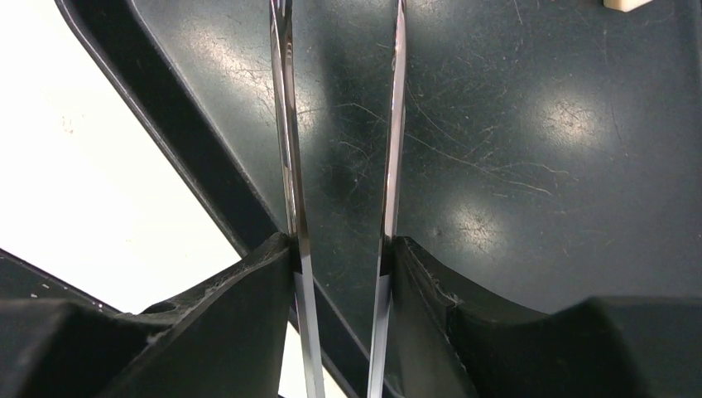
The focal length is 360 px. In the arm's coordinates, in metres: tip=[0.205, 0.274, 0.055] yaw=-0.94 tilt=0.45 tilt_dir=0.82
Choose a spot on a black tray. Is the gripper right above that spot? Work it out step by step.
Black tray: at (551, 194)
Going straight down, the gripper lands at: (350, 195)
Offset right in the picture ≈ 0.104 m
Offset up in the picture ≈ 0.005 m
Picture right, in the arm's axes = (cos(yaw), sin(yaw)) = (cos(-0.94), sin(-0.94)) = (0.590, -0.808)
Picture up, in the arm's axes = (-sin(yaw), cos(yaw)) = (0.808, 0.590)
Move = offset right × picture right + offset up × picture up = 0.104 × (0.590, -0.808) + 0.005 × (0.808, 0.590) = (0.065, -0.081) m
New position = tip + move = (0.205, 0.274) + (0.065, -0.081) = (0.270, 0.193) m
Length of the move = √(0.065² + (-0.081)²) = 0.104 m
Lined up (within 0.02 m)? 0.104 ≥ 0.02, so no
